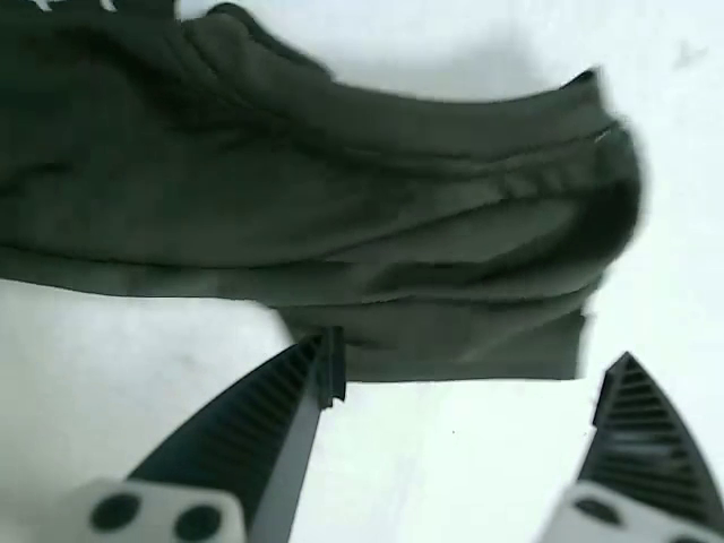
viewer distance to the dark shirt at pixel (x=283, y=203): 176 millimetres
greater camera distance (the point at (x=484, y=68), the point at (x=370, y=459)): The point at (x=370, y=459)
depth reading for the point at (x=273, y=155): 176 millimetres
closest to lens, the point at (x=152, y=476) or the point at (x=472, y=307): The point at (x=152, y=476)
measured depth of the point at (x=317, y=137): 175 millimetres
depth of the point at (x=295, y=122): 173 millimetres
